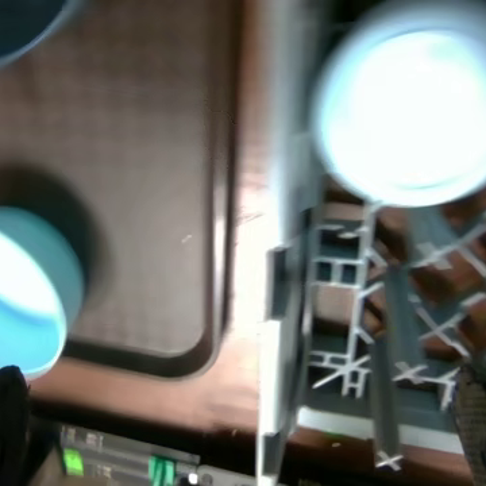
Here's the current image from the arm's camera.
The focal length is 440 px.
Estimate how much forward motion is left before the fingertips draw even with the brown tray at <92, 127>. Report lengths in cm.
19.1 cm
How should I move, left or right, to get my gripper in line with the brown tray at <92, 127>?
left
